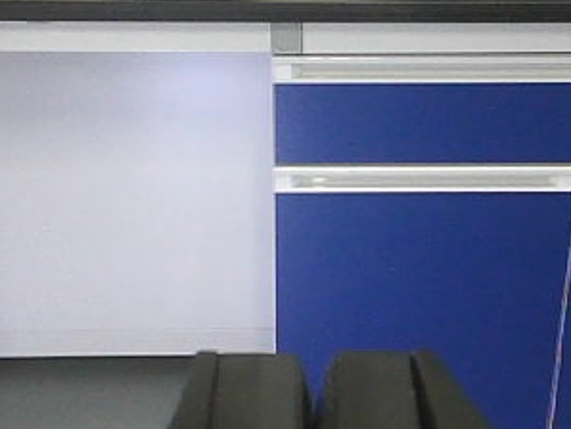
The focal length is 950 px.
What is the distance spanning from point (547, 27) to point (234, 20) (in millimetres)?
368

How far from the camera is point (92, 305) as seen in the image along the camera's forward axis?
171.2 cm

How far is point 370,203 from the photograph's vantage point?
4.012ft

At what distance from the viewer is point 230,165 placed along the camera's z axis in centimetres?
159.2

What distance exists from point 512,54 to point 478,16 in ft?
0.246

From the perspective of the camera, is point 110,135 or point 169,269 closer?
point 110,135

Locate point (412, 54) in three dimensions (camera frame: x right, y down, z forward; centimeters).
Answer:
(15.3, -19.3, 113.1)

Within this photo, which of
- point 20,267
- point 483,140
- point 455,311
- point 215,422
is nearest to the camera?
point 215,422

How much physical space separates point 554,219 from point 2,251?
947 millimetres

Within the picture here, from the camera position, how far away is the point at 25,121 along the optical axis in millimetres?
1563

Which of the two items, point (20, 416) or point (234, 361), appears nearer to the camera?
point (234, 361)

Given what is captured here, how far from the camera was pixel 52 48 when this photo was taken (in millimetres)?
1118

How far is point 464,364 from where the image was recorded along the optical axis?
1.327 meters

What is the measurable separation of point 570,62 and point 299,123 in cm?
33.6

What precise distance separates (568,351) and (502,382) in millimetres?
100

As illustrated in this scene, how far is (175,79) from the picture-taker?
5.007 ft

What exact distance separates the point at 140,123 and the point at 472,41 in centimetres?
64.2

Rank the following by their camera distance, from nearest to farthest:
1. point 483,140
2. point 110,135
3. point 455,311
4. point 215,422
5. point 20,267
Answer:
point 215,422
point 483,140
point 455,311
point 110,135
point 20,267

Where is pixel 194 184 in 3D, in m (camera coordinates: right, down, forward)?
(-0.154, -0.050, 1.609)

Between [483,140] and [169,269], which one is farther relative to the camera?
[169,269]

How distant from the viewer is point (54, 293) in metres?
1.702

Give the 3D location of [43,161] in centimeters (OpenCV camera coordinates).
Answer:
(-40.2, -8.8, 159.3)

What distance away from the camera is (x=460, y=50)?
112.3 centimetres
